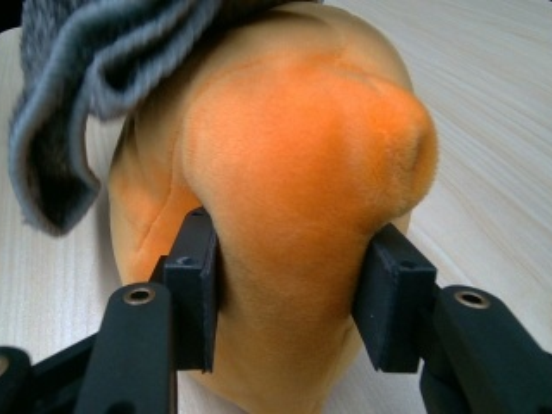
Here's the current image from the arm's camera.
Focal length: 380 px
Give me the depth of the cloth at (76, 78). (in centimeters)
9.9 centimeters
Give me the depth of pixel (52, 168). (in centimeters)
11.5 centimeters
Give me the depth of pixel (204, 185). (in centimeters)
7.8 centimeters
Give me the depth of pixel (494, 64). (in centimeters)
34.4 centimeters
